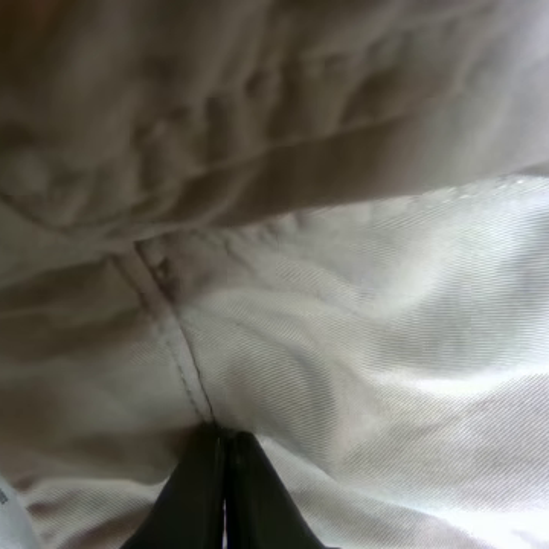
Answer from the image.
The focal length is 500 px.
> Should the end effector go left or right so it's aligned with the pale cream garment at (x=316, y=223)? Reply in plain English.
The pale cream garment at (x=316, y=223) lies to the gripper's right.
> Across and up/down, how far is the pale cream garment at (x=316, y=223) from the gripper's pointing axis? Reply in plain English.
In the gripper frame, pointing the fingers straight at the pale cream garment at (x=316, y=223) calls for a shift of 0.6 inches right and 1.8 inches up.
